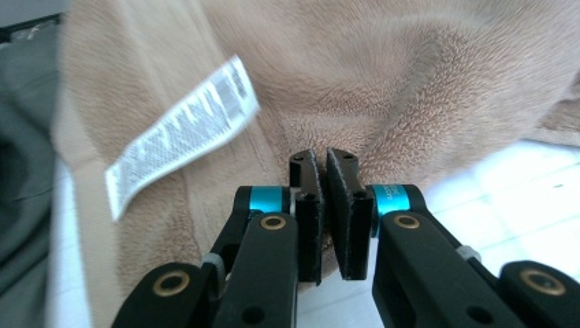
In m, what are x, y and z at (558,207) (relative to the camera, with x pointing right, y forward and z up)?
(0.110, 0.121, -0.018)

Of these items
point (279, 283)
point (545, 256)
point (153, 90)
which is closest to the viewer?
point (279, 283)

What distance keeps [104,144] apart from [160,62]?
6.0 cm

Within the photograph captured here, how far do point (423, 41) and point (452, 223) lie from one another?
9.6 cm

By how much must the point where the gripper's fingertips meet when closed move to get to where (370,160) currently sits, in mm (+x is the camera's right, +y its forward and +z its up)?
(25, 12, 8)

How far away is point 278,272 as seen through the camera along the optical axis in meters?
0.06

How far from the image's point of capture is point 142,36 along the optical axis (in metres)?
0.19

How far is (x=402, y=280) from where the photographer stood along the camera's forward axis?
0.06 m

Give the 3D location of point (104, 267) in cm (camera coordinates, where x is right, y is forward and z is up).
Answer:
(-8.2, 13.1, -4.6)

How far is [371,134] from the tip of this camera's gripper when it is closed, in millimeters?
46

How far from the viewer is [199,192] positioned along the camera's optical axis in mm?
139

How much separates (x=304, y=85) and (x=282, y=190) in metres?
0.10

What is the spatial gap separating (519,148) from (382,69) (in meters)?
0.08

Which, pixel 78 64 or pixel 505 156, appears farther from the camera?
pixel 78 64

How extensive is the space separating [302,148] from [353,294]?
0.227 feet

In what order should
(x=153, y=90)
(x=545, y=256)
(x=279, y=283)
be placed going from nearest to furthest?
(x=279, y=283)
(x=545, y=256)
(x=153, y=90)

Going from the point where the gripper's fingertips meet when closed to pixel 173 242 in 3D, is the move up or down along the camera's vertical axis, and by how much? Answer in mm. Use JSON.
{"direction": "down", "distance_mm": 27}

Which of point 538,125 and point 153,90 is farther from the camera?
point 153,90

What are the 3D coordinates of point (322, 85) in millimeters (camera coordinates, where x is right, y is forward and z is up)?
(18, 166, 44)

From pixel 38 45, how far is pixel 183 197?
31.0 cm

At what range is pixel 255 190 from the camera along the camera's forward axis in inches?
3.44

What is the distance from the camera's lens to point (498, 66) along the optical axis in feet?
0.42

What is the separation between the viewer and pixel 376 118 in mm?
147

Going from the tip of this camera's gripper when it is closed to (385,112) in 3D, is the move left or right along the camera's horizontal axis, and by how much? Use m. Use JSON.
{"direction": "right", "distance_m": 0.039}

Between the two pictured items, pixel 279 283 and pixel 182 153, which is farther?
pixel 182 153

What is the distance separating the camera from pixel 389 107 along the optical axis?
0.15 meters

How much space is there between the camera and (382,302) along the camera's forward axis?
0.07 meters
